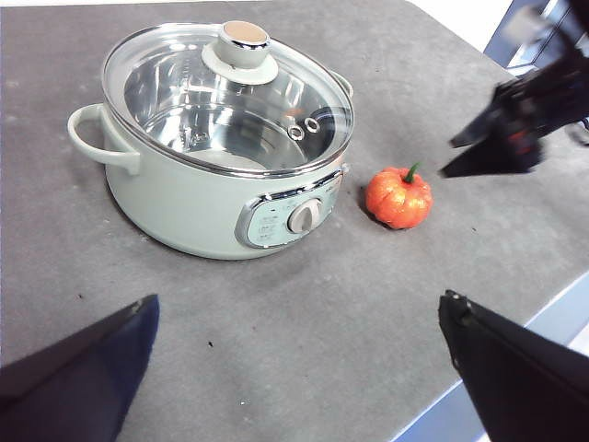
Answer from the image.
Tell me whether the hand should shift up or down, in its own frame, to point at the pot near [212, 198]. Down.
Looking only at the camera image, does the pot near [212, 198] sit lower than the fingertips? No.
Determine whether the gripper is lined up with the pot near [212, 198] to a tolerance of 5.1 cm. No.
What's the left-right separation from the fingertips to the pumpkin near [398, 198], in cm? Right: 11.7 cm.
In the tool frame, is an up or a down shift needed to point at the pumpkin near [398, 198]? Down.
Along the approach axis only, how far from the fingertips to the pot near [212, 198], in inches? About 8.6 in.
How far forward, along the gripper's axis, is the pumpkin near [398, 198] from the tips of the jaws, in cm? About 36.5 cm.
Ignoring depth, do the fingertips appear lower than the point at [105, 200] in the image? Yes.
